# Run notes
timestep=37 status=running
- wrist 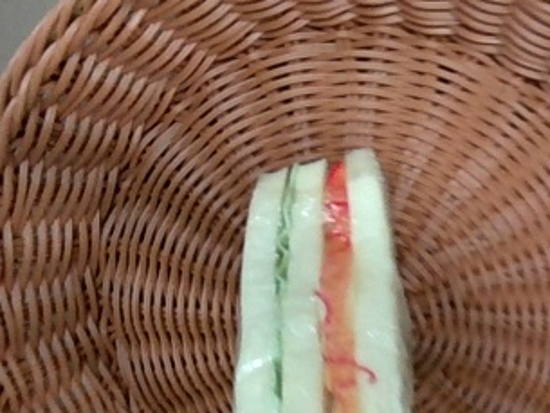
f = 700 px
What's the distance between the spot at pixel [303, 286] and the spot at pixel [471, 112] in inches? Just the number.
3.8
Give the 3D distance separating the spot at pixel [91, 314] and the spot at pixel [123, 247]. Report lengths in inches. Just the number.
1.3
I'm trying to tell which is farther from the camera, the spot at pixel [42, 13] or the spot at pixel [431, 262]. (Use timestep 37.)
spot at pixel [42, 13]
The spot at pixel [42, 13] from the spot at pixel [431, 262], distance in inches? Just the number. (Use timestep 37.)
7.3
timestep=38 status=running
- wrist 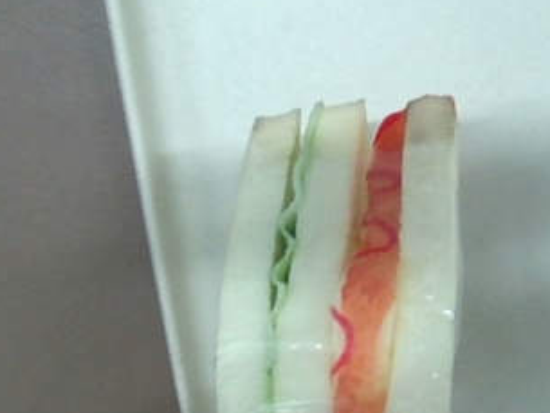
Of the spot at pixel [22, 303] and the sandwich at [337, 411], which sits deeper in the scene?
spot at pixel [22, 303]
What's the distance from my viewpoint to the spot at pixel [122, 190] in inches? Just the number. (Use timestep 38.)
9.3
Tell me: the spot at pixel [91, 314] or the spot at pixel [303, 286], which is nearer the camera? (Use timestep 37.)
spot at pixel [303, 286]
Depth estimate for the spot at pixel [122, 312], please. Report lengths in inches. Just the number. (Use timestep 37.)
11.9
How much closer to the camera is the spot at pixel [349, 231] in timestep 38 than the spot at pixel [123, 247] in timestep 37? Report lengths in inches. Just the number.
6.2
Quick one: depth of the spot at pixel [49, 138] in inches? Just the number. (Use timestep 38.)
9.3
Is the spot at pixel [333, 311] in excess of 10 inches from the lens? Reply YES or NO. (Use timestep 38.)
NO
